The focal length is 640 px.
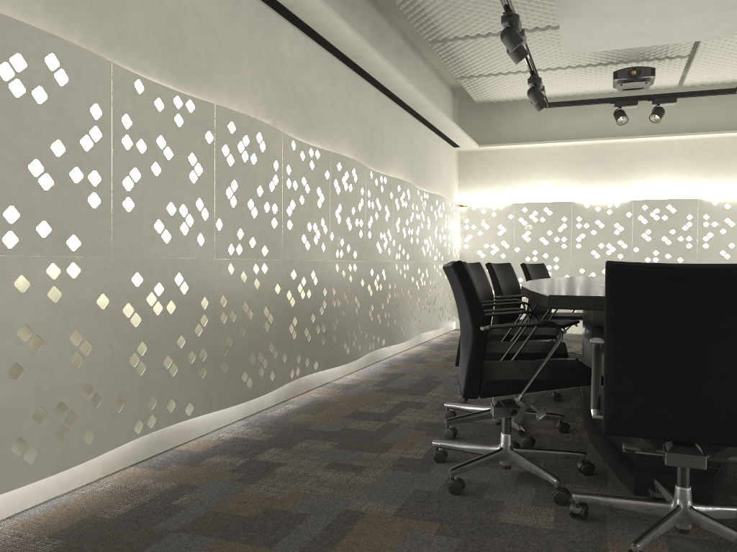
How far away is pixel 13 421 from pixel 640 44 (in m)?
4.03

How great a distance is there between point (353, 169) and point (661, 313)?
276 cm

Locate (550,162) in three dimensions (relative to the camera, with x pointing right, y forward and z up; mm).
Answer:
(1973, 6931, 1239)

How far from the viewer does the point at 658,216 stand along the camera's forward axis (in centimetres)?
656

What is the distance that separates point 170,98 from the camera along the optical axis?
244 cm

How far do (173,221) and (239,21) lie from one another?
1.12m

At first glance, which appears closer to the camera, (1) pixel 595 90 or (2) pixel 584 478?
(2) pixel 584 478

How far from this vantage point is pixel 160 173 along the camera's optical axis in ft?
7.75

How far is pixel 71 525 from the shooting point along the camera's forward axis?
1792 millimetres

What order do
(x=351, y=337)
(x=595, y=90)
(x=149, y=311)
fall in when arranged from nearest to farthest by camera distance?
(x=149, y=311), (x=351, y=337), (x=595, y=90)

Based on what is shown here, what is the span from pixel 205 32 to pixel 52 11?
32.5 inches

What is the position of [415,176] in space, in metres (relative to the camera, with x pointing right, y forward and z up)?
(0.42, 5.69, 0.89)

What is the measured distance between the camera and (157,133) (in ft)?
7.73

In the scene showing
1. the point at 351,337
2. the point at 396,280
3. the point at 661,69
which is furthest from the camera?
the point at 661,69

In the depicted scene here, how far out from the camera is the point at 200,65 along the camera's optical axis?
8.80 feet

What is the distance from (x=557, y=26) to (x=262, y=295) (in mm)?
3179

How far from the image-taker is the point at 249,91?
305 cm

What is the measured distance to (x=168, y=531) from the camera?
176 centimetres

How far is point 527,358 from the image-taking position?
2.62 m

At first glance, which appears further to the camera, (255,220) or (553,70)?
(553,70)

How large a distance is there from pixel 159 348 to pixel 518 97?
17.5ft

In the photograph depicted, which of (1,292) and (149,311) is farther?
(149,311)

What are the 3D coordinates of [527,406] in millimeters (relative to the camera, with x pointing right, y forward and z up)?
(533, 2134, -437)
